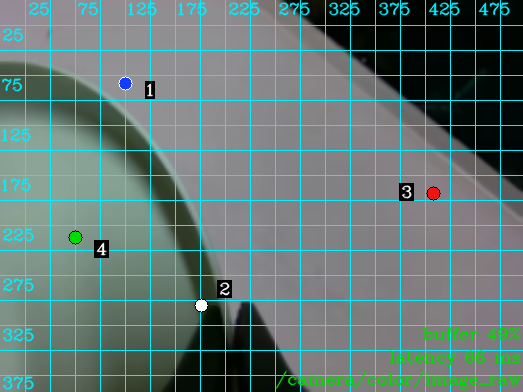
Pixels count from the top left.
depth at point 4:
4 inches
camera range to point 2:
4 inches
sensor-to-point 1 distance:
18 inches
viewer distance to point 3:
17 inches
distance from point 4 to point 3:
16 inches
